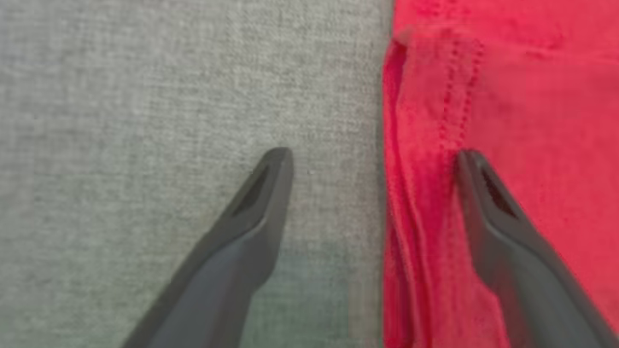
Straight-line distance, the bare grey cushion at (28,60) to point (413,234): 99 millimetres.
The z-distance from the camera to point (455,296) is 106 millimetres.
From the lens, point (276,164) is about 96 millimetres away.
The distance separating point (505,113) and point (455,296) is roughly 50 millimetres.
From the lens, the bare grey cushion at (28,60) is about 100 millimetres away.
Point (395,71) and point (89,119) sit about 74 millimetres from each other.
